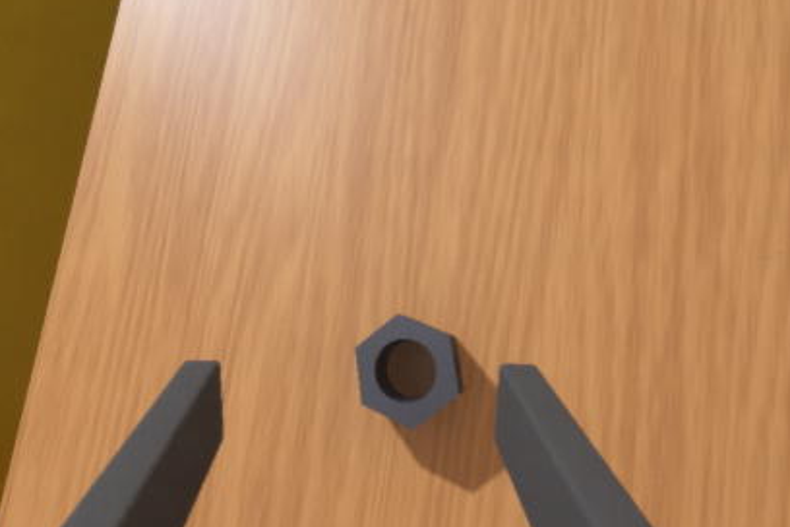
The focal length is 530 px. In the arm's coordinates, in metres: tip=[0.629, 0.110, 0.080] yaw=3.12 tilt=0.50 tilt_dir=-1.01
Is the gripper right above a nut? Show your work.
Nut: pixel (380, 382)
Spot straight below the gripper: (419, 381)
Gap right in the image ≈ -0.010 m
Gap up in the image ≈ 0.001 m
Image right, in the arm's axes = (cos(yaw), sin(yaw)) = (cos(3.12), sin(3.12)) = (-1.000, 0.022)
Image up, in the arm's axes = (-sin(yaw), cos(yaw)) = (-0.022, -1.000)
Move = gap right · image right + gap up · image up = -0.010 · (-1.000, 0.022) + 0.001 · (-0.022, -1.000) = (0.010, -0.001) m
Goal = tip + move = (0.629, 0.110) + (0.010, -0.001) = (0.639, 0.109) m
Length of the move = √(0.010² + (-0.001)²) = 0.010 m
Lined up (within 0.02 m)? 0.010 < 0.02, so yes
